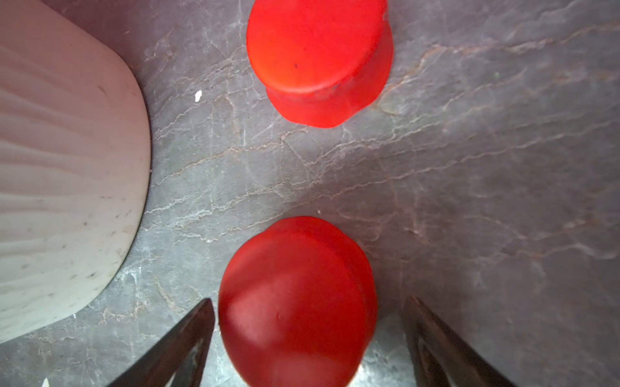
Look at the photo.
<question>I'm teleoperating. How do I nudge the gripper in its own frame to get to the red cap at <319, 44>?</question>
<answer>0.5 centimetres to the right, 9.8 centimetres up and 4.4 centimetres forward</answer>
